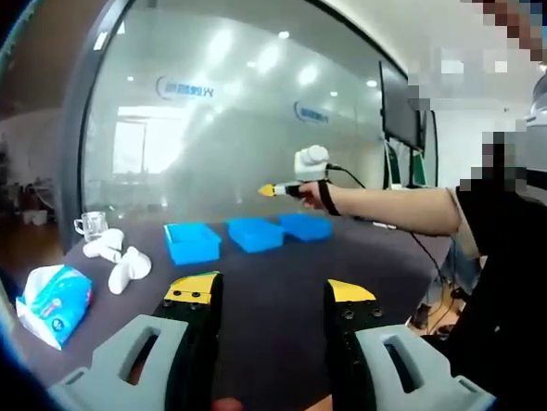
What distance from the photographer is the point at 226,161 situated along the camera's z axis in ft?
2.500

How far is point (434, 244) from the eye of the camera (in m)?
0.510

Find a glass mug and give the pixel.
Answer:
[89, 226]

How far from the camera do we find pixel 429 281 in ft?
0.997

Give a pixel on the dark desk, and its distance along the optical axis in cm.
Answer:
[272, 257], 47.8 cm

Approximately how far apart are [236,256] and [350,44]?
160.5 cm

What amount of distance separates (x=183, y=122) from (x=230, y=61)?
0.344 meters

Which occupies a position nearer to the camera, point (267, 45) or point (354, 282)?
point (354, 282)

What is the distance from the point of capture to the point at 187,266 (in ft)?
1.273

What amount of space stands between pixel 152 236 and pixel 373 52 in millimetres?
2068

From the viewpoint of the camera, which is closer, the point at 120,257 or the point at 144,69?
the point at 120,257

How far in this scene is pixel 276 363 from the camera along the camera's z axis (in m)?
0.170

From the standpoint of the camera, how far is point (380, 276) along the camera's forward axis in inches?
14.43

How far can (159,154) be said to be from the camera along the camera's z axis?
61.7 centimetres

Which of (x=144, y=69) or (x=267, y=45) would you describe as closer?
(x=144, y=69)

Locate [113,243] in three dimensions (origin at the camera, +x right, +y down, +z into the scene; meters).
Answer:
(-0.403, 0.103, 0.368)

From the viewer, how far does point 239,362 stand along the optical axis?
16.8 cm

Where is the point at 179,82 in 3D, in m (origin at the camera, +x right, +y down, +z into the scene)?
(-0.368, -0.470, 0.587)

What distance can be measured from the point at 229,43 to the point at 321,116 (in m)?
0.620

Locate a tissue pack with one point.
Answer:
[53, 298]
